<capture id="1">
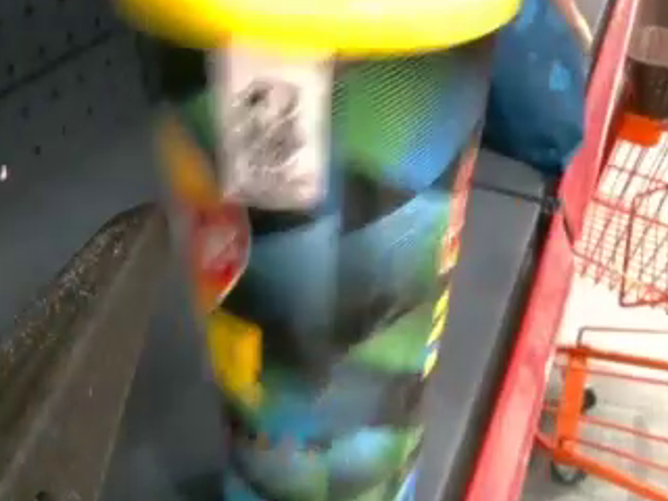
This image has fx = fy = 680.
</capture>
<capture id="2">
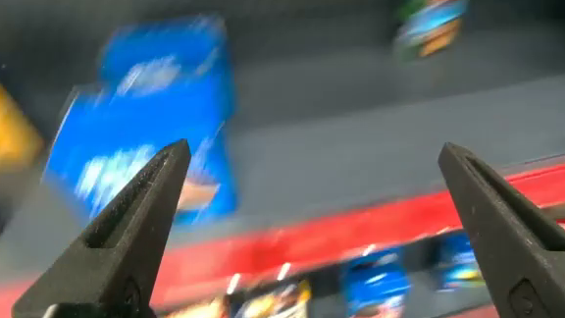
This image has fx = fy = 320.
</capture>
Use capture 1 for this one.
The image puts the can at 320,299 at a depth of 13.7 cm.
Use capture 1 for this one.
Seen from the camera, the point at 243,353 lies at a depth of 15.4 cm.
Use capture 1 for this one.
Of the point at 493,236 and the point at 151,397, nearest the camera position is the point at 151,397.
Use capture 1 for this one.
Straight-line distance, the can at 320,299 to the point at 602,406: 147.6 cm.
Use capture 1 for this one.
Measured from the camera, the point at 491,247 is 38.9 cm away.
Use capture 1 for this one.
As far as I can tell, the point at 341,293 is 13.6 cm from the camera.
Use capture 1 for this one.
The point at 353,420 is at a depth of 16.4 cm.
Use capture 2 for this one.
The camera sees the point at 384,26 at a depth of 47.5 cm.
